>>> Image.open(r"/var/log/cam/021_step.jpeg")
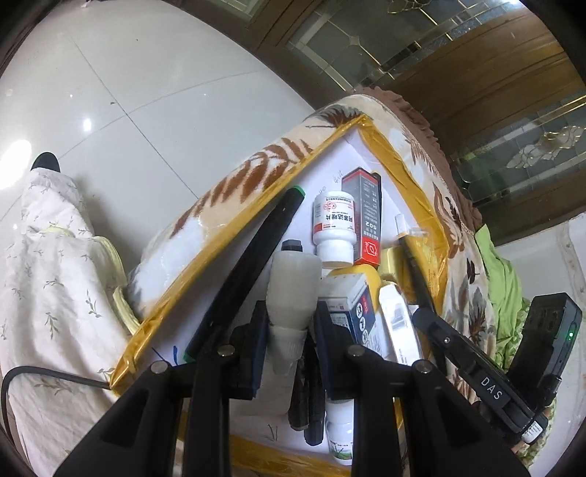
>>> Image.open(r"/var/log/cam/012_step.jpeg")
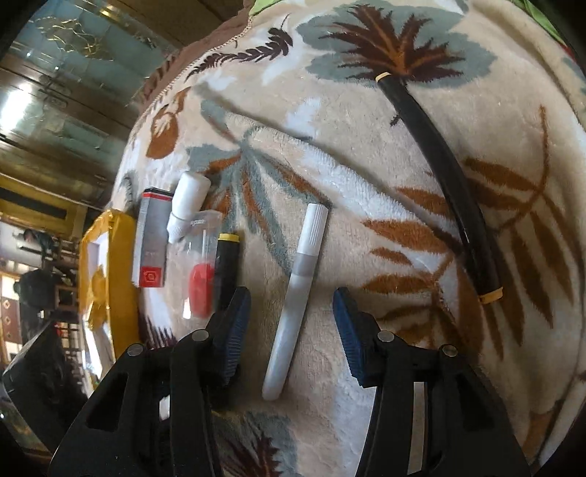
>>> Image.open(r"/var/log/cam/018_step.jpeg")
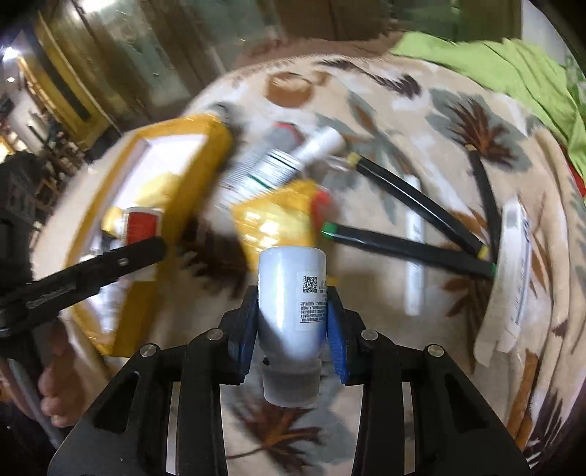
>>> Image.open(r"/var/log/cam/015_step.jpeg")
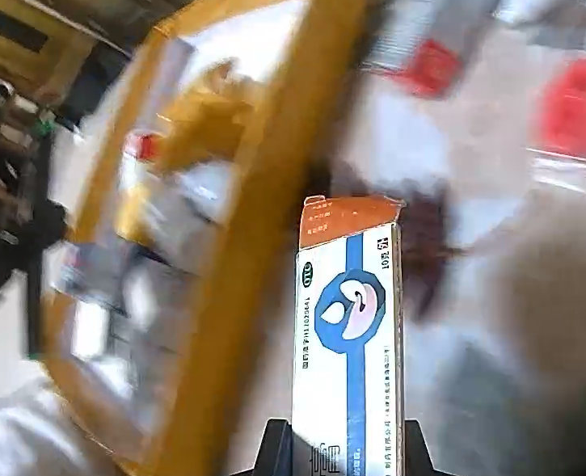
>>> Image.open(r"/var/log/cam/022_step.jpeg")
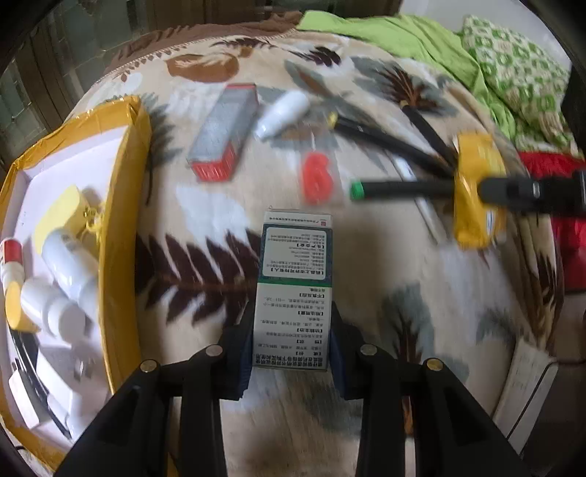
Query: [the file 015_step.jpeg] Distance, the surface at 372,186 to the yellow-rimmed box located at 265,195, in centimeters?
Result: 5.3
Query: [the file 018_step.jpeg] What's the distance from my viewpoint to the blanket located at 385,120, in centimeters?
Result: 20.6
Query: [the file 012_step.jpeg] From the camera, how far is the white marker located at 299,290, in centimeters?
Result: 12.4
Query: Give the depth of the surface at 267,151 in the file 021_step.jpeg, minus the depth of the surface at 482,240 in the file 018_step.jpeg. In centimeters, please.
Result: 7.4
